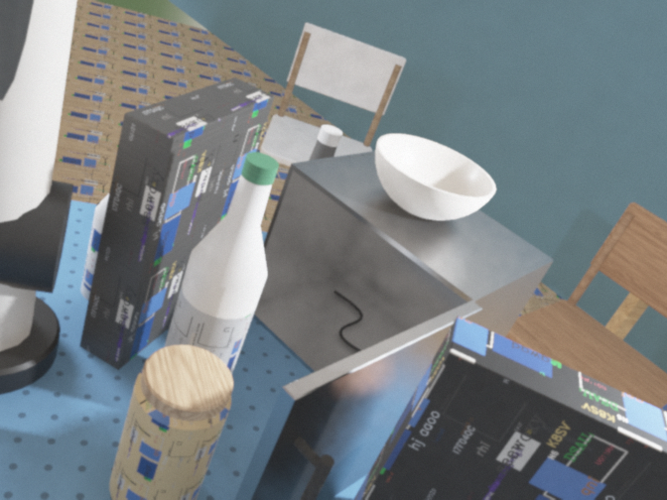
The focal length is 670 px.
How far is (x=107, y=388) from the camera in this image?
704 millimetres

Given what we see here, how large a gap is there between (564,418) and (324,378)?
6.62 inches

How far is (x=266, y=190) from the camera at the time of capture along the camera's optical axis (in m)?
0.59

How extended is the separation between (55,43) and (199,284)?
9.34 inches

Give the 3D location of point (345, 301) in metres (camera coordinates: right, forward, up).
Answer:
(0.018, 0.986, -0.075)

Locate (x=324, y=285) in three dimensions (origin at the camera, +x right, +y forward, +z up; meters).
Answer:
(-0.014, 1.001, -0.053)

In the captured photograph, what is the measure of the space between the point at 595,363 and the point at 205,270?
1.67 m

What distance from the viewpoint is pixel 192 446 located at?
54.1 cm

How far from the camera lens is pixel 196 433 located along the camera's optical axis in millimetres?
532

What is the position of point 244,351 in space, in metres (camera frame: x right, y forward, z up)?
(-0.111, 0.827, -0.127)

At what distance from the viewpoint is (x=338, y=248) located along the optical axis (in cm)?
99.3

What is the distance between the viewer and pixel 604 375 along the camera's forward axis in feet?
6.41

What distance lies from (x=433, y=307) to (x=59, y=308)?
1.606ft

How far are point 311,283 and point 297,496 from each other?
1.405 feet

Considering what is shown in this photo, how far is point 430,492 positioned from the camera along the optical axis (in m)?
0.52

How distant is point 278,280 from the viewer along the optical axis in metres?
0.92

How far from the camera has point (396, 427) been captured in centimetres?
55.3

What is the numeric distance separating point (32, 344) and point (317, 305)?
0.40 metres
